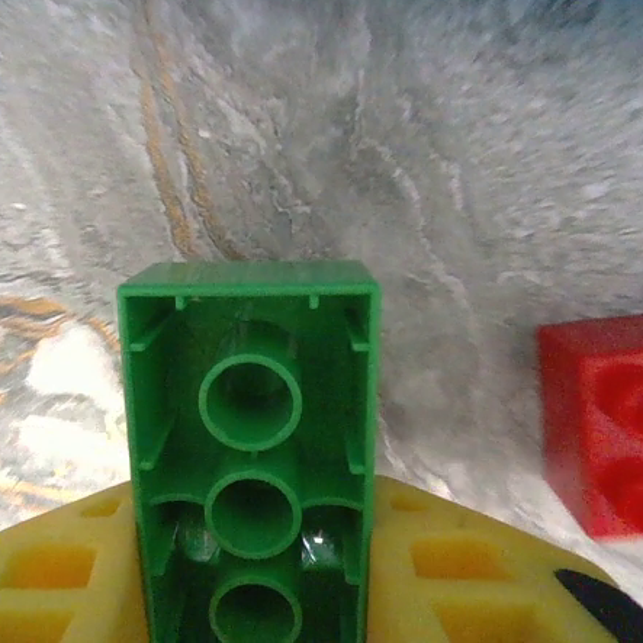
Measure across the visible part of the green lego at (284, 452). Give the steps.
Actual size ≈ 3.0 cm
Opposite edges: (131, 452), (372, 452)
Apparent size = 372 − 131 = 241 px
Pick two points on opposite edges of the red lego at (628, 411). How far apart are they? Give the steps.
Actual size ≈ 3.5 cm
Opposite edges: (623, 317), (636, 534)
Apparent size = √((636 − 623)² + (534 − 317)²) = 217 px
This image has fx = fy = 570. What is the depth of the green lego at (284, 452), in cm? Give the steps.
Distance = focal length × actual size / apparent size = 570 × 3.0 / 241 = 7.1 cm
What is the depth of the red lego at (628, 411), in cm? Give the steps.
Distance = focal length × actual size / apparent size = 570 × 3.5 / 217 = 9.2 cm
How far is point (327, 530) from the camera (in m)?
0.072
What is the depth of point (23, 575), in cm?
6.5
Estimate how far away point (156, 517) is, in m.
0.078
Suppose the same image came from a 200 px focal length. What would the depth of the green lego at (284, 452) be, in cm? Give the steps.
Distance = focal length × actual size / apparent size = 200 × 3.0 / 241 = 2.5 cm
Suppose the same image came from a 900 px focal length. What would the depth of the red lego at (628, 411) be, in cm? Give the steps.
Distance = focal length × actual size / apparent size = 900 × 3.5 / 217 = 14.5 cm
